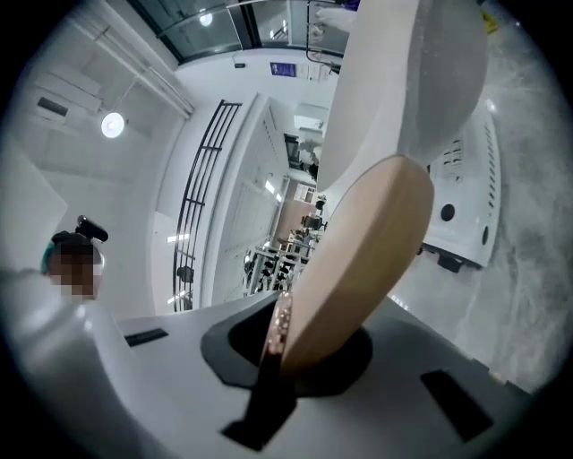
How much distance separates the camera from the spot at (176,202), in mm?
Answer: 2904 millimeters
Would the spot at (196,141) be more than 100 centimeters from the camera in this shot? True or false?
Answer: True
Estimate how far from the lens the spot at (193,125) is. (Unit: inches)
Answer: 108.2 inches
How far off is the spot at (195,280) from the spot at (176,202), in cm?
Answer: 204.2 centimeters
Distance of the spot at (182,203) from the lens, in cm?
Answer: 279.7 centimeters
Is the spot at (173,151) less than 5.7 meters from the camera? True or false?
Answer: True
